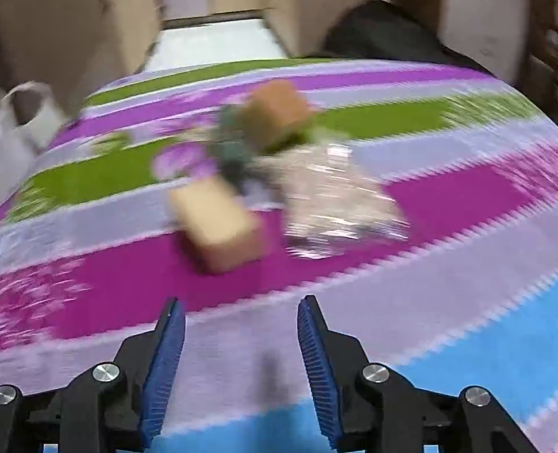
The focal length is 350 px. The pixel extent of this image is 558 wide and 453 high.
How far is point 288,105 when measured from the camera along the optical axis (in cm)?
25.0

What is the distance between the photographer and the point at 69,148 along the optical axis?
0.926 ft

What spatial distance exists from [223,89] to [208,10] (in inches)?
110.01

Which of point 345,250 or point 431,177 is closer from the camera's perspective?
point 345,250

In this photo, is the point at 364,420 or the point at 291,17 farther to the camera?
the point at 291,17

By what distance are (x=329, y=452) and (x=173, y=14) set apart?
3.157 m

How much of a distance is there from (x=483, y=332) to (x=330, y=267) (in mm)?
95

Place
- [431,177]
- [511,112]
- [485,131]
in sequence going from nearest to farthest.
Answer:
[431,177]
[485,131]
[511,112]

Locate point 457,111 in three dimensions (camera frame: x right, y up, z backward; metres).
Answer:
(0.194, 0.120, -0.330)

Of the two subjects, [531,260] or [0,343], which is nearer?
[0,343]

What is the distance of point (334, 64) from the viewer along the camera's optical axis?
405 mm

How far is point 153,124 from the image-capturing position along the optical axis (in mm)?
303

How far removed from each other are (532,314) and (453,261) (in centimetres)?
6.3

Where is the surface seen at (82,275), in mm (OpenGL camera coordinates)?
(-116, -31, -186)

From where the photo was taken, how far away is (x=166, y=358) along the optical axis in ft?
0.300

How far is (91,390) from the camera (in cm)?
6.5

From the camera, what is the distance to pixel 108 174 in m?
0.253

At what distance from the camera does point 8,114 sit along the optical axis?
44.4cm

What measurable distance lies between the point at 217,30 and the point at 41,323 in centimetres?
277.6

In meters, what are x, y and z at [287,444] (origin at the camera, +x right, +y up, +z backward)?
(0.006, -0.092, -0.129)

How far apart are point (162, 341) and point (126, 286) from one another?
0.349 ft

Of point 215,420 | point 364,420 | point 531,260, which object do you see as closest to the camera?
point 364,420

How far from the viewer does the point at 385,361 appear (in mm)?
155
